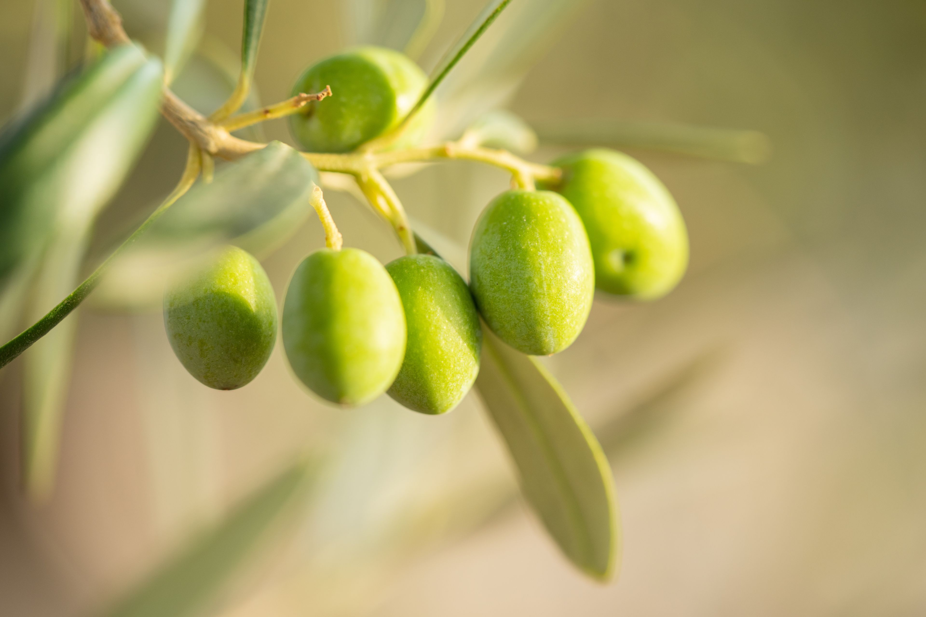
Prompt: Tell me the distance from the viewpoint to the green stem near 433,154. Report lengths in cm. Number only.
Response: 9.4

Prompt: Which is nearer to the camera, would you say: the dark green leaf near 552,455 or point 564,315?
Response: point 564,315

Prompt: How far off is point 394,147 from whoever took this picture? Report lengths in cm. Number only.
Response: 9.1

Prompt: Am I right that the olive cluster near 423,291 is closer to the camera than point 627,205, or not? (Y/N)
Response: Y

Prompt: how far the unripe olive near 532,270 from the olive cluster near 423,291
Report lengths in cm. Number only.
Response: 1.3

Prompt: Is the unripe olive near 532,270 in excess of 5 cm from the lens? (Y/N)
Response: Y

